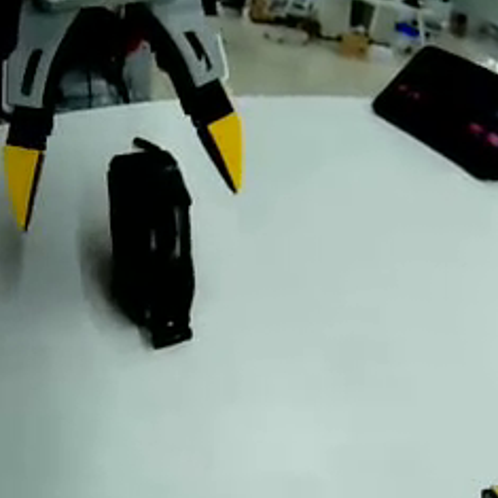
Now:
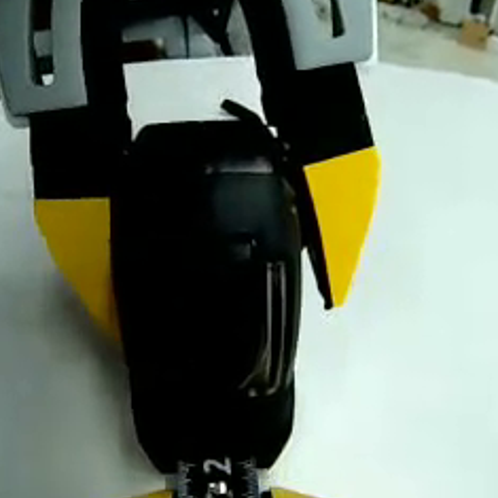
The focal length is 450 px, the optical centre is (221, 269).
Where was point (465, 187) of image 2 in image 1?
[305, 170]
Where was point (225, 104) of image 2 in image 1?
[136, 141]
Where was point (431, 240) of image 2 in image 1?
[280, 202]
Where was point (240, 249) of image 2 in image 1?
[173, 190]
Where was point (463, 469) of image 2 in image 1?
[306, 308]
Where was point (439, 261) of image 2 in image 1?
[285, 213]
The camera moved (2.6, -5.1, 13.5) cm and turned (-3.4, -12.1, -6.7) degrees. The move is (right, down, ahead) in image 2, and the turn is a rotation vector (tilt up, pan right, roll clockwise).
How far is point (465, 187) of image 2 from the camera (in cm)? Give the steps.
Same point in image 1: (305, 170)
Lens distortion: too large to triangulate
Depth ~ 24.3 cm
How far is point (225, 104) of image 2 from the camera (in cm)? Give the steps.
Same point in image 1: (136, 141)
Lens distortion: too large to triangulate
Depth ~ 33.8 cm
